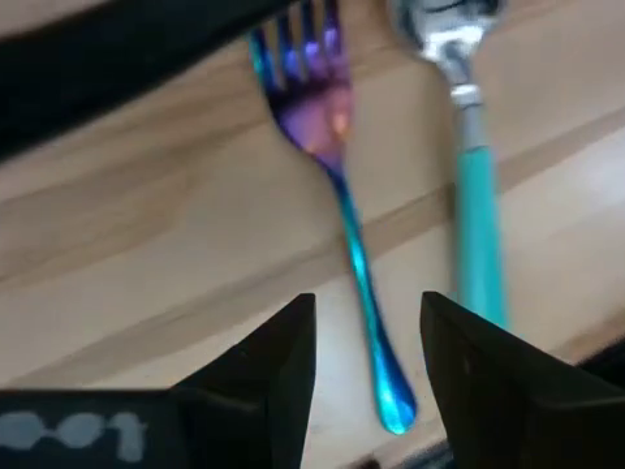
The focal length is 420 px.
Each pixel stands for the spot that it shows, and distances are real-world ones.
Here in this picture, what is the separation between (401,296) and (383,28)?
100mm

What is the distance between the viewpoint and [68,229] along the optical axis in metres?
0.120

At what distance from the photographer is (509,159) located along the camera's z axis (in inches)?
6.17

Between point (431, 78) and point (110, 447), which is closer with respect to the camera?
point (110, 447)

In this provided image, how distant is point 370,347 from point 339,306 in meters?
0.026

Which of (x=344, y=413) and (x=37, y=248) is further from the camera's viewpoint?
(x=344, y=413)

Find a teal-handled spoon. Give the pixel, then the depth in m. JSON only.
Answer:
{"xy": [477, 207], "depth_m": 0.147}

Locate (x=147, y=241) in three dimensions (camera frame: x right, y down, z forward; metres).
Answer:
(-0.049, 0.002, 0.128)

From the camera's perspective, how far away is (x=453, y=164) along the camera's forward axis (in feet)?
0.493

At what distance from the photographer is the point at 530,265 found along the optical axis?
189mm

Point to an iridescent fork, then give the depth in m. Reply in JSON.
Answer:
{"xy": [349, 220], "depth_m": 0.141}

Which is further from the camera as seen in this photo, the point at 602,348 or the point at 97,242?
the point at 602,348

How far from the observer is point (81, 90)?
103 millimetres

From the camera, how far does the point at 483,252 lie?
15.8 centimetres

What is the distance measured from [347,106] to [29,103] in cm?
8.1

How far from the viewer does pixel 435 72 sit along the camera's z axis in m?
0.132

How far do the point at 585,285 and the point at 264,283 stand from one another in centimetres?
17.1

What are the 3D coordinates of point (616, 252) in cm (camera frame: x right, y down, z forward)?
(15.6, 0.9, 20.6)

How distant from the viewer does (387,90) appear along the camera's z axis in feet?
0.425
